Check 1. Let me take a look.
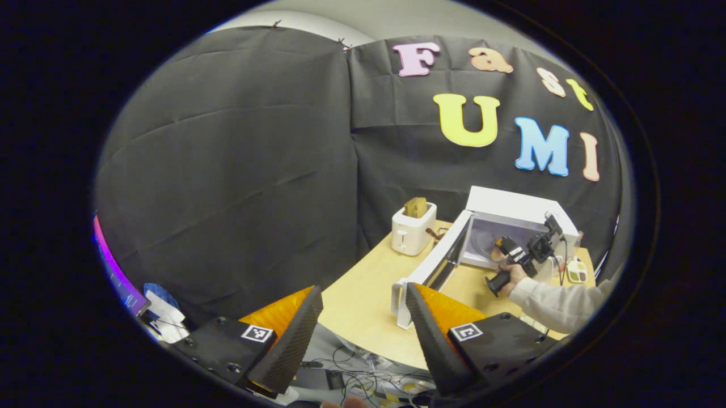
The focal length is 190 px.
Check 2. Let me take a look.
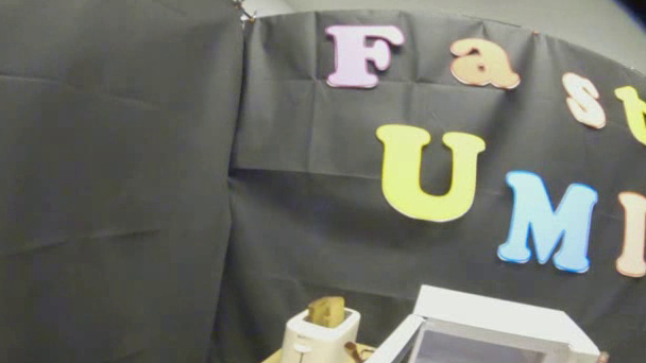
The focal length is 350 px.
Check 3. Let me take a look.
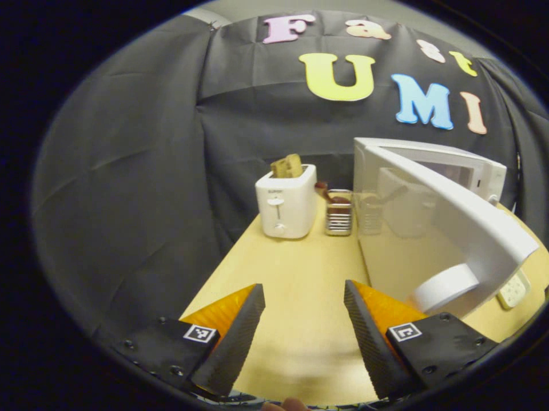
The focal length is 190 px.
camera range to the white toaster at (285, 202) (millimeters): 451
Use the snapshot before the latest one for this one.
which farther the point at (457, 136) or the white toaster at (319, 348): point at (457, 136)
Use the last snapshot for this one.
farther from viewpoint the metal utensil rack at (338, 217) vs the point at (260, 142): point at (260, 142)
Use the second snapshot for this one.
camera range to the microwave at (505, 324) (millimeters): 588
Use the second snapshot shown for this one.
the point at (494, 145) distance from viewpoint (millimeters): 1105
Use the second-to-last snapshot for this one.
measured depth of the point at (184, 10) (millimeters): 1097
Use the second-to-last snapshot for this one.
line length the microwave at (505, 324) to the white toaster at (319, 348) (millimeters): 427
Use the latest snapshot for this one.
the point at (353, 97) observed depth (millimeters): 640
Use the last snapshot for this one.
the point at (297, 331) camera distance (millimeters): 224
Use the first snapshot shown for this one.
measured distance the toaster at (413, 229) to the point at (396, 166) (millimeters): 520
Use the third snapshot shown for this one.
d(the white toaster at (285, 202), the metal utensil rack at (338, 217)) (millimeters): 151
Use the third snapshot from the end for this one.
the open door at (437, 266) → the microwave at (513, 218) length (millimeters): 352
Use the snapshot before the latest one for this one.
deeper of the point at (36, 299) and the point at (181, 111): point at (181, 111)
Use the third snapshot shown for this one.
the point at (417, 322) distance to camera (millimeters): 52
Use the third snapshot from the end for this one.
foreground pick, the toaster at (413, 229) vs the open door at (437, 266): open door
